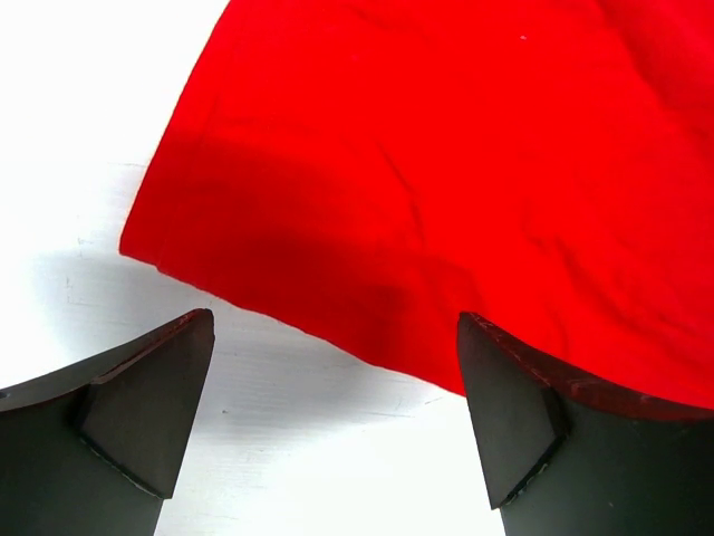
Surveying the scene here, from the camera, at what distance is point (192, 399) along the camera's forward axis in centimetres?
13.3

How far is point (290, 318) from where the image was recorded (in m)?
0.192

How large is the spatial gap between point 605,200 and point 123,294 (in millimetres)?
217

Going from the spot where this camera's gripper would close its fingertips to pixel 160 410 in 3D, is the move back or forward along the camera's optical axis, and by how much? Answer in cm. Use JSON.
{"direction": "back", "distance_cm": 3.9}

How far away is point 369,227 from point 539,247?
0.082m

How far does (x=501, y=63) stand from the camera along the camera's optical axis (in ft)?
0.584

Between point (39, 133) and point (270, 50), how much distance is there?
88 mm

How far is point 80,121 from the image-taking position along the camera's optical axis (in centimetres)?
15.6

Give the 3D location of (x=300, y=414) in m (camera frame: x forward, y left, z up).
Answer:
(0.206, 0.023, -0.067)

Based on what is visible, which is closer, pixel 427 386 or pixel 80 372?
pixel 80 372

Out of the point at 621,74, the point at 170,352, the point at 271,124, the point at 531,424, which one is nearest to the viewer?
the point at 531,424

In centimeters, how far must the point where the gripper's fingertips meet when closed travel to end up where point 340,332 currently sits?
4.9

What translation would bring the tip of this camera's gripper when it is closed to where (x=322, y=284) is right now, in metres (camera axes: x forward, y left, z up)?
(0.040, 0.006, 0.012)

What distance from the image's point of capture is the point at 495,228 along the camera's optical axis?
7.78 inches

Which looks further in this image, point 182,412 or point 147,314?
point 147,314

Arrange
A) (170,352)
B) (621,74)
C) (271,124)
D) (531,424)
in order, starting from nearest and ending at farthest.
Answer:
1. (531,424)
2. (170,352)
3. (271,124)
4. (621,74)

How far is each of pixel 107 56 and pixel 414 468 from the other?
0.744ft

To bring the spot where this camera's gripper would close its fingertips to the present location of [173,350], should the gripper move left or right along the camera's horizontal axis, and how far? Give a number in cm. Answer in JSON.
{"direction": "left", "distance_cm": 4.2}

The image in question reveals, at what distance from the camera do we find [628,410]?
6.7 cm

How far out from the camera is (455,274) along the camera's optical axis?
0.657 feet

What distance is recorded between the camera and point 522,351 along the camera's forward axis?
0.104m

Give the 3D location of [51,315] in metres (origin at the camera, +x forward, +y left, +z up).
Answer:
(0.173, 0.118, -0.017)

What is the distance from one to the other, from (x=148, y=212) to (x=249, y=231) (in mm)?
39

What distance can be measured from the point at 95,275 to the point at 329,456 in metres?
0.135

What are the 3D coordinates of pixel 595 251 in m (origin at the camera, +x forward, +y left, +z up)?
(0.209, -0.118, 0.010)

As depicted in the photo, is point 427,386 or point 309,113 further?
point 427,386

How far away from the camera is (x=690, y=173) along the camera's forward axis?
20.7cm
